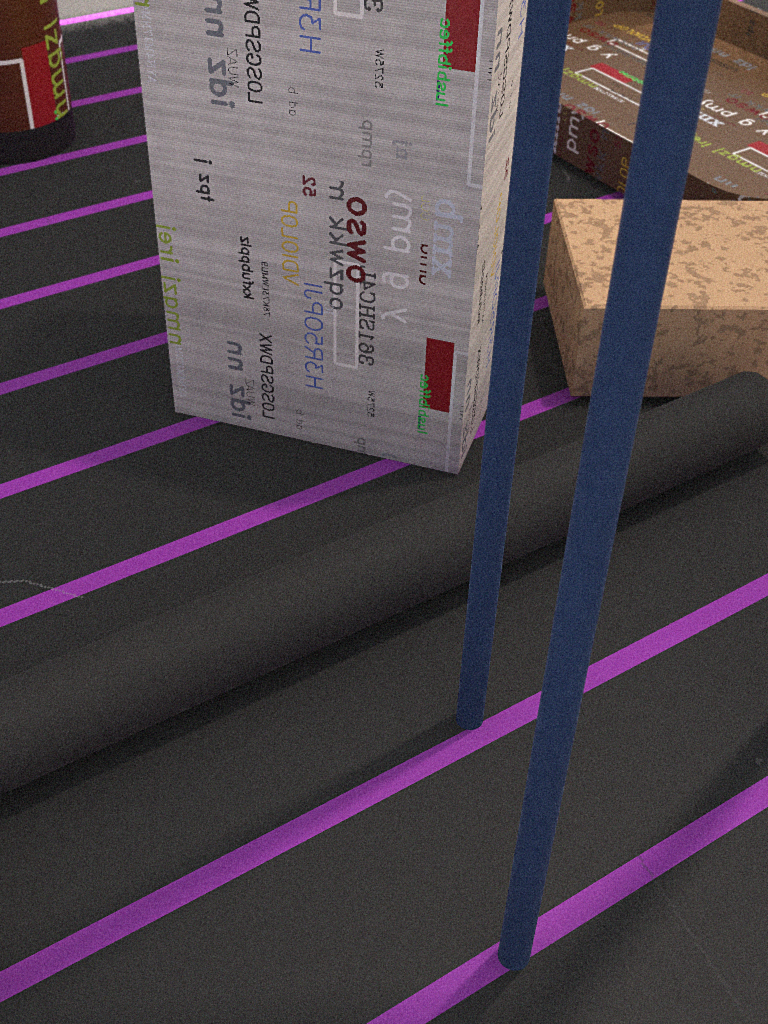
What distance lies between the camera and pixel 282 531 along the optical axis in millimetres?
371

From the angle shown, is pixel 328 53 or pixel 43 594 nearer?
pixel 328 53

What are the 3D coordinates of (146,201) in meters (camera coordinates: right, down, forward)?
(-0.100, -0.131, 0.524)

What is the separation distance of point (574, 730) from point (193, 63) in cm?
21.2

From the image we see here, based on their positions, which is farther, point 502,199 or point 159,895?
point 502,199

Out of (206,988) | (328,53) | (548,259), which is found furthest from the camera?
(548,259)

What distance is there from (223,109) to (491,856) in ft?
0.678

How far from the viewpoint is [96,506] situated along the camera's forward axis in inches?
14.85

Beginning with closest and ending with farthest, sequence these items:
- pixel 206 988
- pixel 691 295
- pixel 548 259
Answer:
pixel 206 988 → pixel 691 295 → pixel 548 259

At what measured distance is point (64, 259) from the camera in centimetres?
48.7

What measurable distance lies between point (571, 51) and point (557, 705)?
520 mm

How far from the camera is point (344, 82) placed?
32.1 cm

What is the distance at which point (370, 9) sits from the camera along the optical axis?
1.008ft

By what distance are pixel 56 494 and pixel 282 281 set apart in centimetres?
9.5

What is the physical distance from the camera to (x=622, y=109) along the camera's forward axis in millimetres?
595

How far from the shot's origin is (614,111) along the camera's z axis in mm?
592

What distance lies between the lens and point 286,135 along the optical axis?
336 millimetres

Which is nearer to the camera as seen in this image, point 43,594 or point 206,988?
point 206,988

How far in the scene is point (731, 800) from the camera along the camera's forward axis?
0.991 feet

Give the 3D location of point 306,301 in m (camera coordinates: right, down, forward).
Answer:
(-0.023, -0.062, 0.368)

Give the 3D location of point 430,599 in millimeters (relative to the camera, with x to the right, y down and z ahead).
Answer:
(13, 25, 351)

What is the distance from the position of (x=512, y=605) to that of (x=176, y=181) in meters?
0.154

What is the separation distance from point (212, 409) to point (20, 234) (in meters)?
0.151
